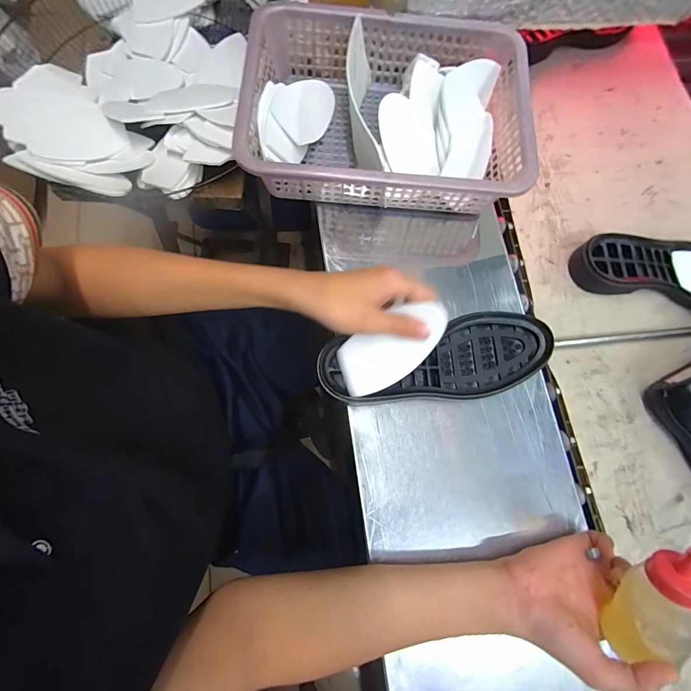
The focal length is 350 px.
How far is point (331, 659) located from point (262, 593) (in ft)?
0.239

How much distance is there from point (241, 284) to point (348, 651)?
1.037 feet

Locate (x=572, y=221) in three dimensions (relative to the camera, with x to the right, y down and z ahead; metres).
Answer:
(0.316, -0.173, 0.493)

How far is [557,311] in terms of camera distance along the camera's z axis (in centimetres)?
45.7

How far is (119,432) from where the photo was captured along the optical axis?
0.234m

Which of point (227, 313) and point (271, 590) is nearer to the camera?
point (271, 590)

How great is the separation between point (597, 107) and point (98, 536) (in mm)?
793

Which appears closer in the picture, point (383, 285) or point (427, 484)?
point (383, 285)

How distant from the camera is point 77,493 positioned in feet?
0.632

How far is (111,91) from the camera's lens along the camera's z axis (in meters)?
0.579

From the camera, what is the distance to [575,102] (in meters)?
0.550

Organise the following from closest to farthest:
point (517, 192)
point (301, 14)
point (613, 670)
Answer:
point (613, 670)
point (517, 192)
point (301, 14)

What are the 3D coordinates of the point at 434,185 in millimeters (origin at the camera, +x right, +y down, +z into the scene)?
(93, -167, 370)

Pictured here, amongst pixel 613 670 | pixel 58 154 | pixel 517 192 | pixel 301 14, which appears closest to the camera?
pixel 613 670

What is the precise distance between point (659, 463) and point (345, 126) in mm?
574

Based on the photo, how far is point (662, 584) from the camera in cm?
25.6

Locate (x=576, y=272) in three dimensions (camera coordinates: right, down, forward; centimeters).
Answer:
(30.0, -9.5, 46.1)

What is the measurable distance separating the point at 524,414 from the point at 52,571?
0.410m

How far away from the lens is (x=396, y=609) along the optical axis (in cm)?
30.3

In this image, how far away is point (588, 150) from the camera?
1.738 feet

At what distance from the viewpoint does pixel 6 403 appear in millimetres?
183

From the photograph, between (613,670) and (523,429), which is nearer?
(613,670)

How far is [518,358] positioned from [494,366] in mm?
28
